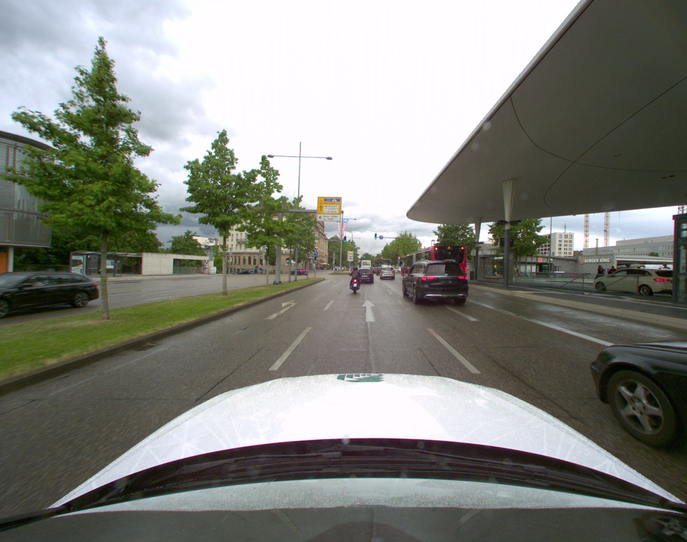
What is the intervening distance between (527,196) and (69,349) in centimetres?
2635

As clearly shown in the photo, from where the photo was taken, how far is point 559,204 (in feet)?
77.8

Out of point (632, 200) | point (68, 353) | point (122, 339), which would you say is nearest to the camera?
point (68, 353)

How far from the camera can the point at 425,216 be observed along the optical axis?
3241 cm

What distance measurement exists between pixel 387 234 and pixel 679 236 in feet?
106

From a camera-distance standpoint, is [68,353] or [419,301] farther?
[419,301]

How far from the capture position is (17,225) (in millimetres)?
29218

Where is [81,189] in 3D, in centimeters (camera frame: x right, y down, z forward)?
(-612, -190, 690)

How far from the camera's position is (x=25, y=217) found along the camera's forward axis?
29.7 metres

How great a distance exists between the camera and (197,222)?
1362cm

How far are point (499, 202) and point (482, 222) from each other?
704cm

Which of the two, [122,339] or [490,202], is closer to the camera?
[122,339]

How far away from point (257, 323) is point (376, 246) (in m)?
35.1

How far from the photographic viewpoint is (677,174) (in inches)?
614

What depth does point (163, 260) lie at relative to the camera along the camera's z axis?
4212 centimetres

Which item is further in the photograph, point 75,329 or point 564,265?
point 564,265

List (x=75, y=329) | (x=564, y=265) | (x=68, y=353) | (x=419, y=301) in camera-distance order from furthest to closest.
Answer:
(x=564, y=265)
(x=419, y=301)
(x=75, y=329)
(x=68, y=353)

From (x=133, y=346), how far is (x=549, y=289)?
770 inches

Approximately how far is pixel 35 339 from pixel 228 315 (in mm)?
4213

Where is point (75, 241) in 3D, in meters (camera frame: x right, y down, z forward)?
(-38.42, -4.29, 42.62)

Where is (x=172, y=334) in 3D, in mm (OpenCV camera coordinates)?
(-3894, 1442, 6716)

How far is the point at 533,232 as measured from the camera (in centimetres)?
4260

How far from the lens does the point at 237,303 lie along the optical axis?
11262 mm
